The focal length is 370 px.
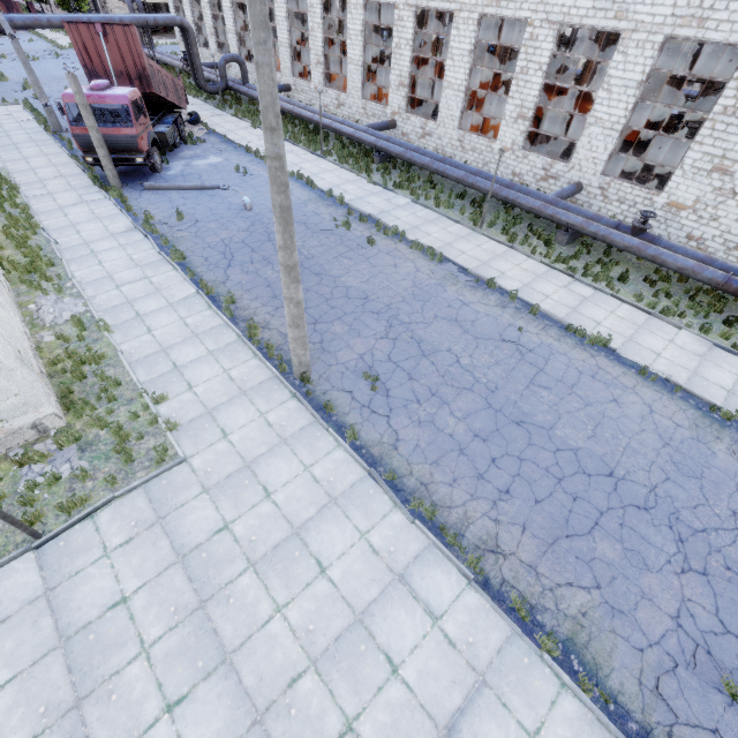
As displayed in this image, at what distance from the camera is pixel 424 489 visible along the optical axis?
842 cm

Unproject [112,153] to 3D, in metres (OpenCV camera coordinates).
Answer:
(-12.52, -10.49, 18.00)

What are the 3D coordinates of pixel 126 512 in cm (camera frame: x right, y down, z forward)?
(-510, 302, 776)

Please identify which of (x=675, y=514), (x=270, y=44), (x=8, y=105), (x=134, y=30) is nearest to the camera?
(x=270, y=44)

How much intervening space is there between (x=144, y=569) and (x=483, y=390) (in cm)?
895

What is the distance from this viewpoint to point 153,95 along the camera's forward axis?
20344mm

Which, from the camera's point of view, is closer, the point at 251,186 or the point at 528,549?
the point at 528,549

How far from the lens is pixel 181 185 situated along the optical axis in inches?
733

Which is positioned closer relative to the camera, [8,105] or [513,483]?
[513,483]

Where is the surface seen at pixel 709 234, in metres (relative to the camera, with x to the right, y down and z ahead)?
(14.92, -5.88, 16.16)

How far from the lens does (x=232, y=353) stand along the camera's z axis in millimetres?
11094

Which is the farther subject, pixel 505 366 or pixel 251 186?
pixel 251 186

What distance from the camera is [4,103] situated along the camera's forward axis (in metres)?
27.6

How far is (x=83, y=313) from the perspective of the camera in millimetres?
12031

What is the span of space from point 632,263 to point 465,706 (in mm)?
17248

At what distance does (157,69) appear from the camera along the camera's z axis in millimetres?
20016

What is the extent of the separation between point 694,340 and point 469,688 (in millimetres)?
12919

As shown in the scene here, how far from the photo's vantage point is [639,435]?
9.75 m

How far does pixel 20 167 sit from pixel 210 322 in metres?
18.3

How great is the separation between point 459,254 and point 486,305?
3560 millimetres

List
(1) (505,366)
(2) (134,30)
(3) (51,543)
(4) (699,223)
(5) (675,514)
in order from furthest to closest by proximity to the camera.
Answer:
(2) (134,30)
(4) (699,223)
(1) (505,366)
(5) (675,514)
(3) (51,543)

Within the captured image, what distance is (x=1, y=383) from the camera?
303 inches

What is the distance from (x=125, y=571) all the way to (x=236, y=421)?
3.71m
